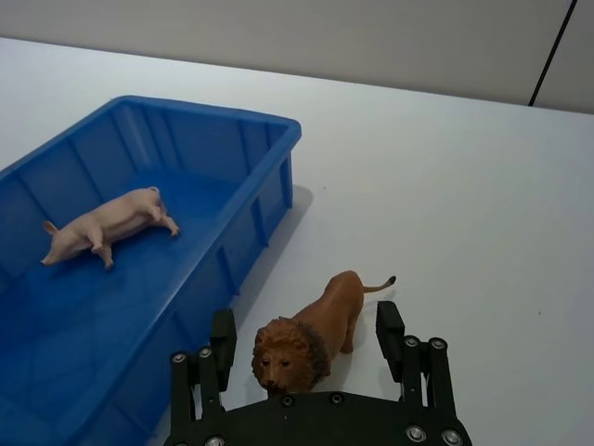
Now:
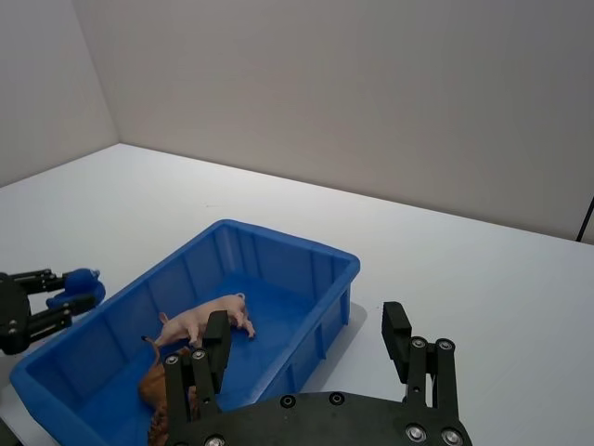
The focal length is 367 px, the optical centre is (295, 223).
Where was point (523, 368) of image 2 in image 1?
[486, 231]
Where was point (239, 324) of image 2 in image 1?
[156, 220]
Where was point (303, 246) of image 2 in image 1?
[228, 117]
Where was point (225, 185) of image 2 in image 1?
[133, 74]
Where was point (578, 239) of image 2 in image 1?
[531, 102]
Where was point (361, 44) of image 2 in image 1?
out of view
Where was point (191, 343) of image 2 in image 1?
[95, 250]
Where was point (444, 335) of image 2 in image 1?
[400, 209]
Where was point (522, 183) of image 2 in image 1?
[478, 39]
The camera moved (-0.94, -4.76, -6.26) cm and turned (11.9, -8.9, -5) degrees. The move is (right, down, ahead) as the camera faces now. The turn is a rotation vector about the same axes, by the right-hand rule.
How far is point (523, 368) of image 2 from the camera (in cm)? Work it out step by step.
Match in image 1: (486, 231)
Lens distortion: small
With the camera's turn undone = (486, 231) rotated by (-11.9, 8.9, 5) degrees = (569, 336)
Parallax in x = 569 - 523 = 46 px
Pixels from centre = 569 - 295 = 274 px
Depth = (focal length * move right - pixels from centre * move ahead) / parallax = (367 * (-0.94) - 274 * (-6.26)) / 46 = (-344.98 - (-1715.24)) / 46 = 1370.26 / 46 = 29.8 cm
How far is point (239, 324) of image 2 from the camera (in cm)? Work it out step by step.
Match in image 1: (156, 220)
Lens distortion: small
With the camera's turn undone = (156, 220) rotated by (-11.9, 8.9, 5) degrees = (214, 286)
Parallax in y = 286 - 324 = -38 px
Pixels from centre = 286 - 223 = 63 px
Depth = (focal length * move down - pixels from centre * move ahead) / parallax = (367 * (-4.76) - 63 * (-6.26)) / (-38) = (-1746.92 - (-394.38)) / (-38) = -1352.54 / (-38) = 35.6 cm
